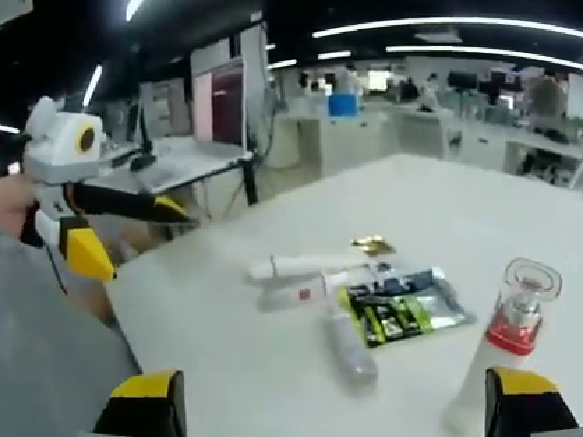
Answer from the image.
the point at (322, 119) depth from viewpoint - 299.3 cm.
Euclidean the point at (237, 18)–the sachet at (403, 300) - 60.5 cm.
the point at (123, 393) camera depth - 8.2 cm.
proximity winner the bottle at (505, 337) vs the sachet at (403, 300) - The bottle.
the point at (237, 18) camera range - 50.6 cm.
